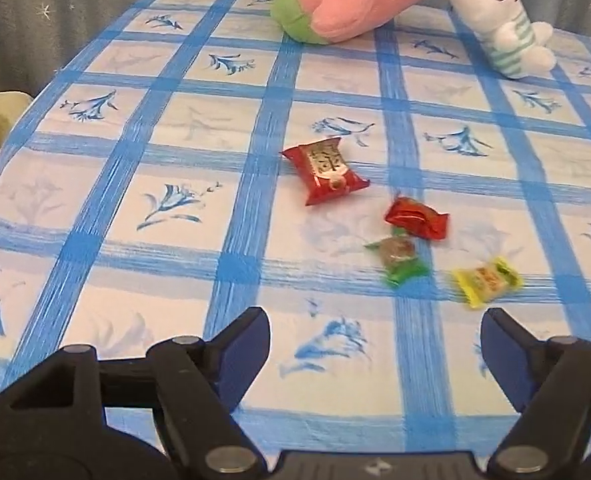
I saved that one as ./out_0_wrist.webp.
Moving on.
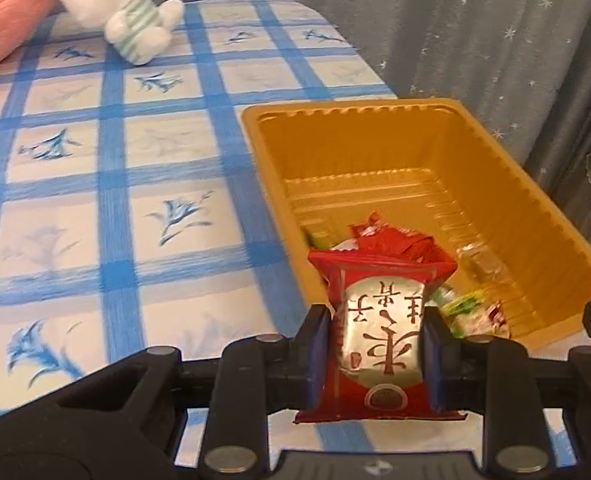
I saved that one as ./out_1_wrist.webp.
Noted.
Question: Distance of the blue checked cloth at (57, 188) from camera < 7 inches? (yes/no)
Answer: No.

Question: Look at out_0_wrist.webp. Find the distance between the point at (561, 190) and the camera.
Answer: About 15.6 inches.

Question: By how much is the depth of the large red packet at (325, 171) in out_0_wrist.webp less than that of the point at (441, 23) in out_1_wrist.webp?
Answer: 25.9 inches.

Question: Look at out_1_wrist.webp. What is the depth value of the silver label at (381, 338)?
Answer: About 5.2 inches.

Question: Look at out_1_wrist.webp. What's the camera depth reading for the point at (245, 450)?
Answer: About 2.6 inches.

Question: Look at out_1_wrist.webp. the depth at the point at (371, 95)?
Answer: About 22.3 inches.

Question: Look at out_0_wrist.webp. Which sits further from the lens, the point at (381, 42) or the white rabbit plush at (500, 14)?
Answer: The point at (381, 42).

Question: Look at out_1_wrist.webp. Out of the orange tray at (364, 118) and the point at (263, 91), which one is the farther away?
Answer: The point at (263, 91).

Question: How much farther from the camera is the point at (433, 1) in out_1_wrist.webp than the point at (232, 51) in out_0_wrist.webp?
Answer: 17.2 inches.

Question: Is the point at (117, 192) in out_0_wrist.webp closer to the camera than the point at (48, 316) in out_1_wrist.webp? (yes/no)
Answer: No.

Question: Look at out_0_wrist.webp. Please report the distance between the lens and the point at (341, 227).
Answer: About 14.0 inches.

